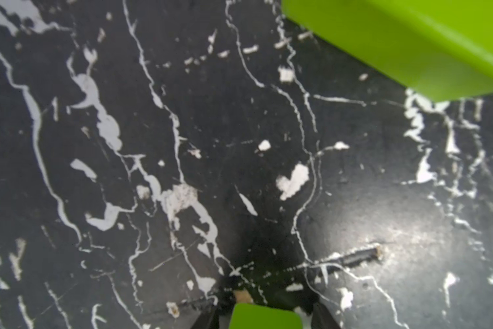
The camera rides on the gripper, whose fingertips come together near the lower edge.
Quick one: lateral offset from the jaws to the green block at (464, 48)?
Estimate: 4.1 cm to the right.
